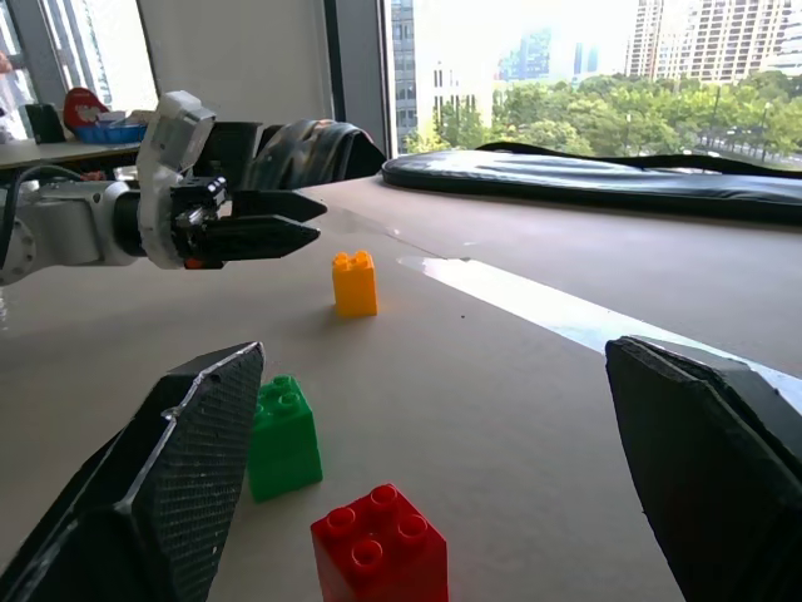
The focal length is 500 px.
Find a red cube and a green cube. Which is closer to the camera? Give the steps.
Red cube: at (380, 552), depth ≈ 14.1 cm
Green cube: at (282, 454), depth ≈ 21.0 cm
Compare the depths: 14.1 < 21.0
Closer to the camera: red cube
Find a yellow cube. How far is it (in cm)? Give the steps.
Pixel: (352, 272)
Edges: (352, 258), (357, 316)
Apparent span = √((357 − 352)² + (316 − 258)²) = 58 px
True span ≈ 4.3 cm
Distance = focal length × true span ÷ apparent span = 500 × 4.3 ÷ 58 = 37.1 cm
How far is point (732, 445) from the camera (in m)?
0.06
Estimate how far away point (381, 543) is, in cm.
14.7
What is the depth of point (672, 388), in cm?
7.6
